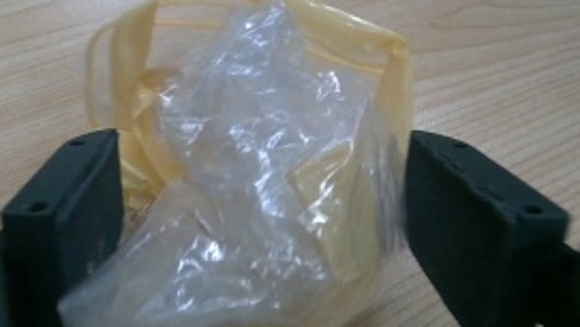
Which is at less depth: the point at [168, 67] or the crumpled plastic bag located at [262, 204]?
the crumpled plastic bag located at [262, 204]
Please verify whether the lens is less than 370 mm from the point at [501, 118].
yes
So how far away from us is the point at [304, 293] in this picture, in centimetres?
around 8.1 cm
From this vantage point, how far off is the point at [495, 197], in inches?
around 3.1 in
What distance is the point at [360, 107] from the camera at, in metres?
around 0.106 m
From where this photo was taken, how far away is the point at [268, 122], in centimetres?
around 9.7 cm
